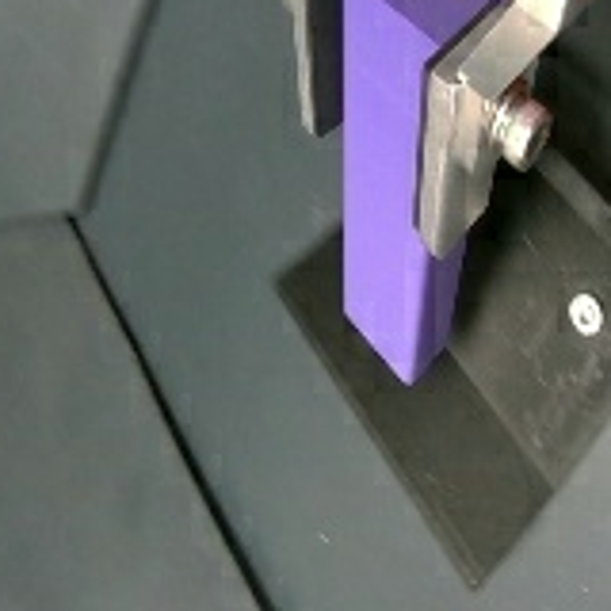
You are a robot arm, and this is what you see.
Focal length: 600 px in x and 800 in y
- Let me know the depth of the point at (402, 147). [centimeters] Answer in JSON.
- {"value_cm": 13.8}
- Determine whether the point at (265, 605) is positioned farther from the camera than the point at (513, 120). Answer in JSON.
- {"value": true}
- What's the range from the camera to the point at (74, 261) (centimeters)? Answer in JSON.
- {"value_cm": 40.6}
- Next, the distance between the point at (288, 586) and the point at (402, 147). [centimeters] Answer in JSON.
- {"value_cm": 21.9}
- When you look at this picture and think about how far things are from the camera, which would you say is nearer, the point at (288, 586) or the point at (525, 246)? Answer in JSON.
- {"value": "point at (525, 246)"}
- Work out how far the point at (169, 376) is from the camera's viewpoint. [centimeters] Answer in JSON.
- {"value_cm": 36.2}
